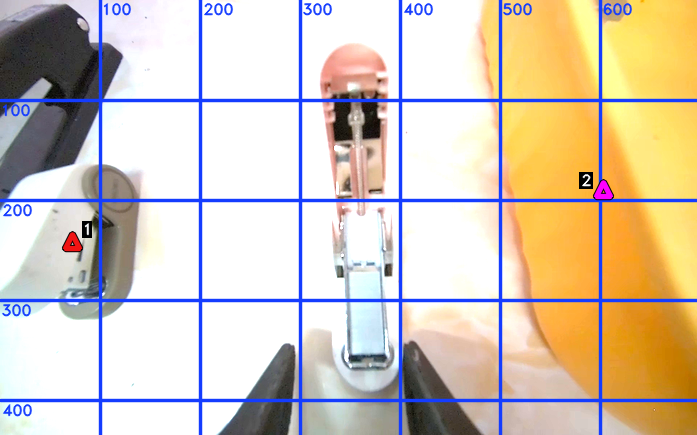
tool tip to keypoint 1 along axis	24 millimetres.
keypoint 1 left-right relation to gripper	Left.
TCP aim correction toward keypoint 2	Right 62 millimetres, then up 67 millimetres.
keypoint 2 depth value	58 millimetres.
